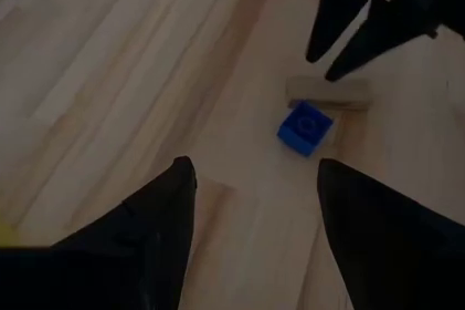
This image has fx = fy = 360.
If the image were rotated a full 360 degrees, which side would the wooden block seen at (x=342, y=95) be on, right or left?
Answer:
right
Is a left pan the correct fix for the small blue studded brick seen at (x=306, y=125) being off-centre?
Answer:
no
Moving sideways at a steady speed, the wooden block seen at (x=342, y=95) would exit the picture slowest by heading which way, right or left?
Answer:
left
